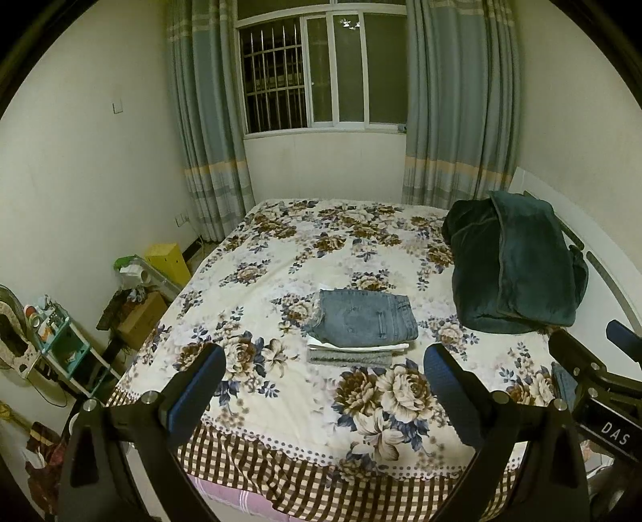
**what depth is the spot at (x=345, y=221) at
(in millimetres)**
Looks like 1517 millimetres.

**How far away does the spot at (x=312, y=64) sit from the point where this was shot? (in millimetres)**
1487 millimetres, roughly.

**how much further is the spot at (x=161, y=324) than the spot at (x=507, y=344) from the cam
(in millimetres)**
208 millimetres, approximately.

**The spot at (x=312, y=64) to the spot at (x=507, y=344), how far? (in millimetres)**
They're about 2279 millimetres apart.

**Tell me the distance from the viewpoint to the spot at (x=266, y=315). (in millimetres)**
The spot at (x=266, y=315) sits about 961 millimetres away.

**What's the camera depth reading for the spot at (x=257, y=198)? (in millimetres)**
About 2173 millimetres from the camera.

